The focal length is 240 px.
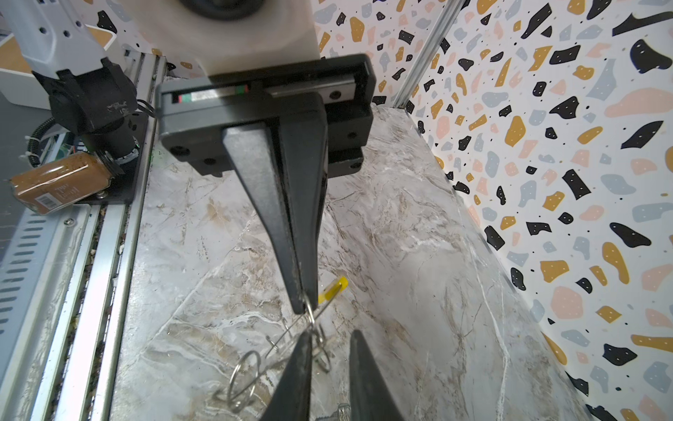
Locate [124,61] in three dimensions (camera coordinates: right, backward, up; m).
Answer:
(-0.469, -0.535, 0.311)

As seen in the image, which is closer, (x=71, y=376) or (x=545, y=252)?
(x=71, y=376)

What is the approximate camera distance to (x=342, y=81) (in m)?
0.11

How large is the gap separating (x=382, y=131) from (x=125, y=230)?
0.63m

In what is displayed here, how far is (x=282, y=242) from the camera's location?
0.10 m

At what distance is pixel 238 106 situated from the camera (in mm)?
102

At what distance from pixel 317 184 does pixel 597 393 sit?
0.70m

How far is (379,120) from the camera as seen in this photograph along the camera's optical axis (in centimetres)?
73.6

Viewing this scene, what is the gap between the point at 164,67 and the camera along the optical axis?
57.5cm

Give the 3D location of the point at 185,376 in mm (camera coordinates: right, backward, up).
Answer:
(-176, -285, -191)

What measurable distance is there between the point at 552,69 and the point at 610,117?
0.14 metres

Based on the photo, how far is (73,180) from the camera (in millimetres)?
318

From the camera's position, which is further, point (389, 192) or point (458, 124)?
point (458, 124)

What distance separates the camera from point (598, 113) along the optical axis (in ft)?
1.40

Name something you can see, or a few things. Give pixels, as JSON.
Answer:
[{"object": "yellow sleeve", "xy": [333, 288]}, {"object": "small split ring", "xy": [323, 350]}]

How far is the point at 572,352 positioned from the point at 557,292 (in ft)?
0.36

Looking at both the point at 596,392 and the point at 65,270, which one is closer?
the point at 65,270

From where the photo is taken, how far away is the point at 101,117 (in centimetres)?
31.4
